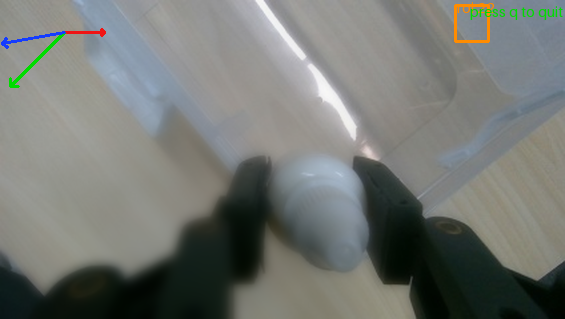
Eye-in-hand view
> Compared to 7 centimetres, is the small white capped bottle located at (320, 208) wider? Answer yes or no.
no
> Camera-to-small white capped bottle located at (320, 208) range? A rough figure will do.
7 centimetres
